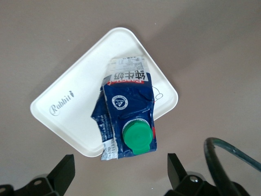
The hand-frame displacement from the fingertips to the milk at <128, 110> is 1cm to the right, 5cm up and 0cm forward.
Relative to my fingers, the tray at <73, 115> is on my left.
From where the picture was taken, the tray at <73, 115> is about 39cm away.
